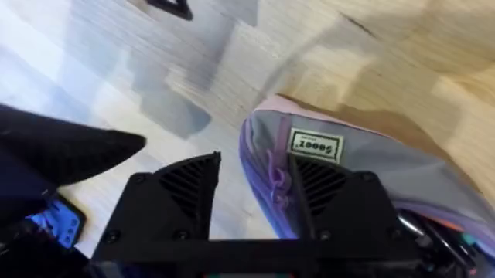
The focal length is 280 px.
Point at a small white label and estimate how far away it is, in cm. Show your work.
Position in the image: (316, 145)
Edge pixels: (289, 141), (343, 150)
Size in pixels = √((343 − 289)² + (150 − 141)²) = 55 px
Physical size ≈ 4.3 cm
Depth = focal length × physical size / size in pixels = 280 × 4.3 / 55 = 21.9 cm
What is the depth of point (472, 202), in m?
0.216
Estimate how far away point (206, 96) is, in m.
0.284
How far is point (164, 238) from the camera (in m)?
0.108
